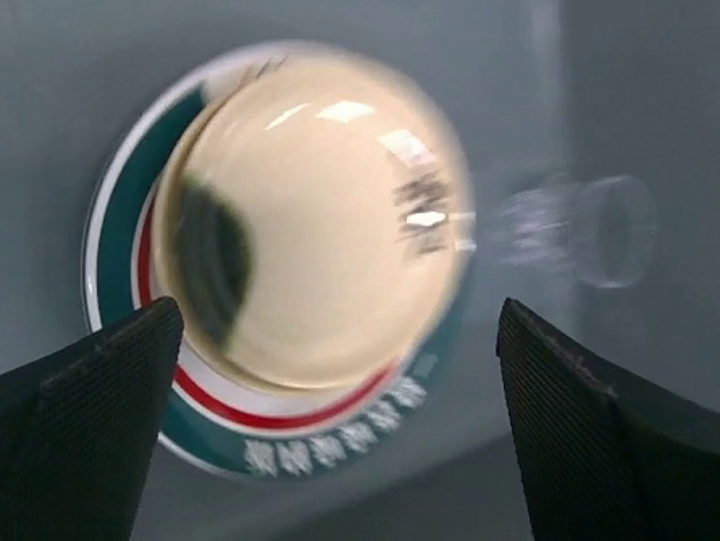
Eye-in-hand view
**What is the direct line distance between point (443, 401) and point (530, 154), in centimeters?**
Approximately 17.3 cm.

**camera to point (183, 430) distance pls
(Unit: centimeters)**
Approximately 27.5 cm.

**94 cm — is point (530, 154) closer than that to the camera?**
Yes.

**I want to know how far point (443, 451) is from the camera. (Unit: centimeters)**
Approximately 39.0 cm.

